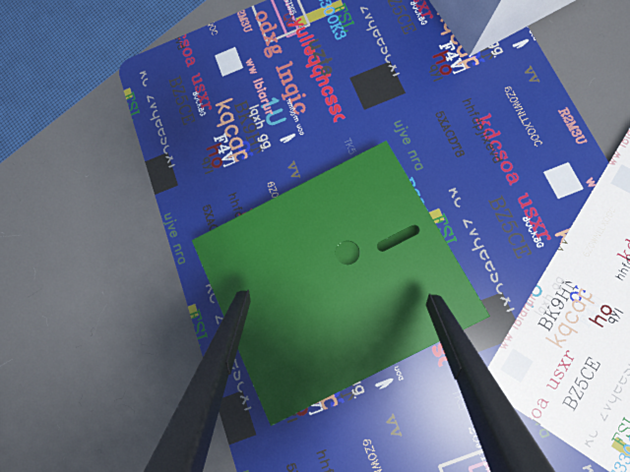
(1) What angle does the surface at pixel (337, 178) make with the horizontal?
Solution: 0 deg
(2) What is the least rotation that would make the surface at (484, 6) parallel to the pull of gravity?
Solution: 0 deg
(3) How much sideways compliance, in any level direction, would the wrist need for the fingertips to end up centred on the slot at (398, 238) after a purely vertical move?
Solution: 45 millimetres
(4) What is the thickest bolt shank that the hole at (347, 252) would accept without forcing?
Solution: 14 millimetres
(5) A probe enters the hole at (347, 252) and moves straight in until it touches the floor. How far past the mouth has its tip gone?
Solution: 3 millimetres
